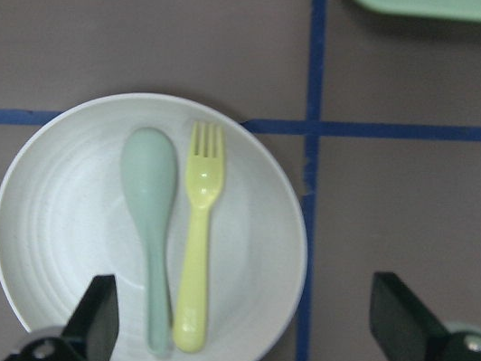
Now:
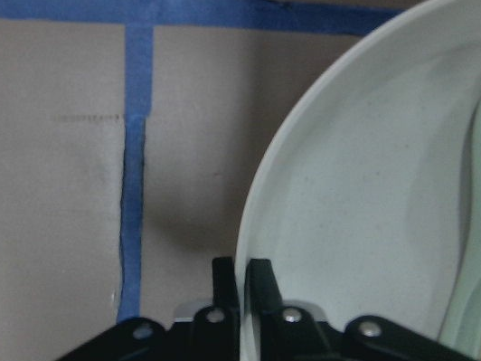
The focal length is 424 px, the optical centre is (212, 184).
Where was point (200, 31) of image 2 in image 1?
out of view
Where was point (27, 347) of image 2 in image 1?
out of view
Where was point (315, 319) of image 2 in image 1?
on the gripper
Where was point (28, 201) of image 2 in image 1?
out of view
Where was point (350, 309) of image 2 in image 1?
[82, 275]
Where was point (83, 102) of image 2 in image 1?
out of view
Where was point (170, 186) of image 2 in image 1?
out of view
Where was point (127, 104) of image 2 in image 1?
out of view
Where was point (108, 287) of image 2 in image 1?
out of view
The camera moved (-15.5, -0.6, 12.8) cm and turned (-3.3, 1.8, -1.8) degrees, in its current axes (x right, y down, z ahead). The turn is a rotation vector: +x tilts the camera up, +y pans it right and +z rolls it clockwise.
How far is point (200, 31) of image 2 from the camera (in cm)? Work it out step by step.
Same point in image 1: out of view, so can't triangulate
Estimated depth ≈ 15.1 cm
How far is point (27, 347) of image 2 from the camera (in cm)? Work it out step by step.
Same point in image 1: out of view, so can't triangulate
Estimated depth ≈ 18.4 cm
